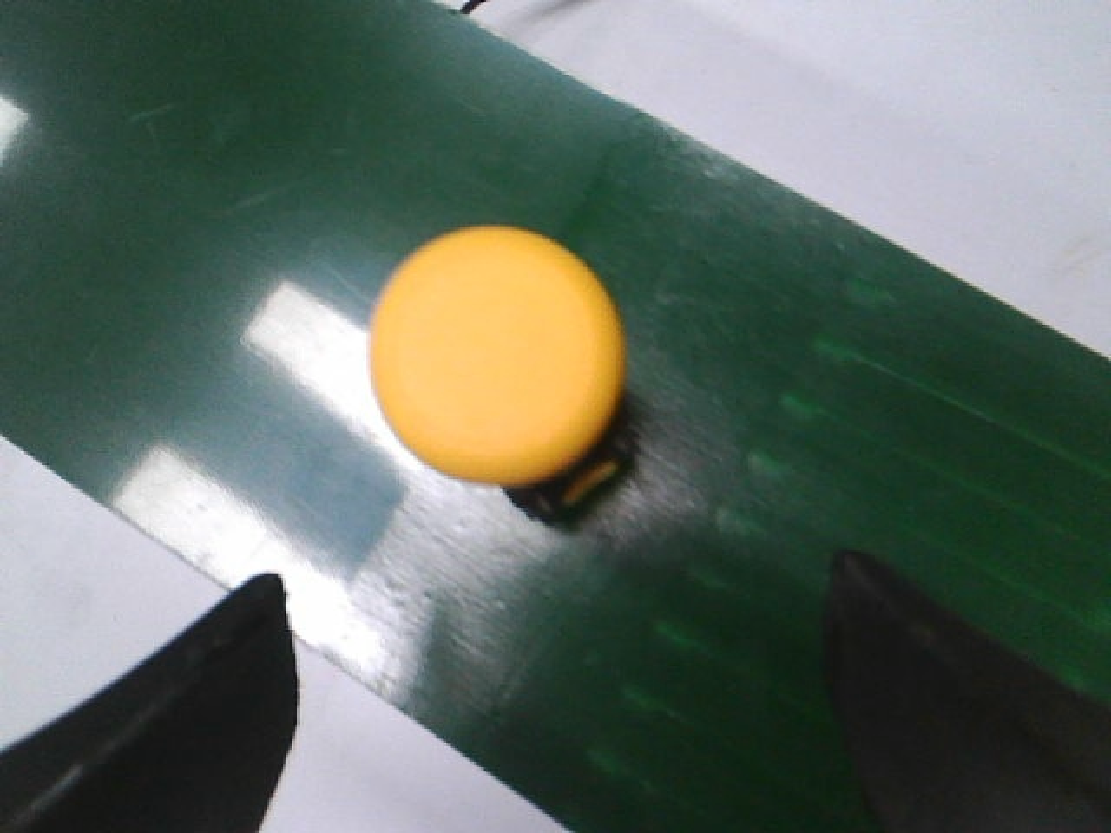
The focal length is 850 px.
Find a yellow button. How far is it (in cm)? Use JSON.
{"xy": [495, 330], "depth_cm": 13.0}
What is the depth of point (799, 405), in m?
0.19
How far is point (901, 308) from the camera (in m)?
0.20
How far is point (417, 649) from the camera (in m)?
0.19
